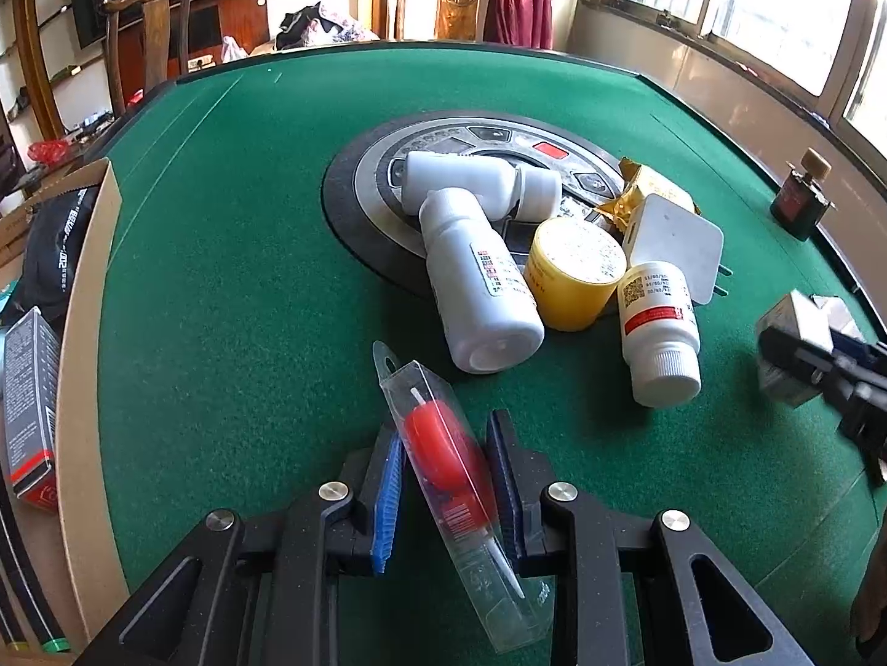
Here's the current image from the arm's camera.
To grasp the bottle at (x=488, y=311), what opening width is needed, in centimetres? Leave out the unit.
3.2

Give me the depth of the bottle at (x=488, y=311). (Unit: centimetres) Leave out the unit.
12.5

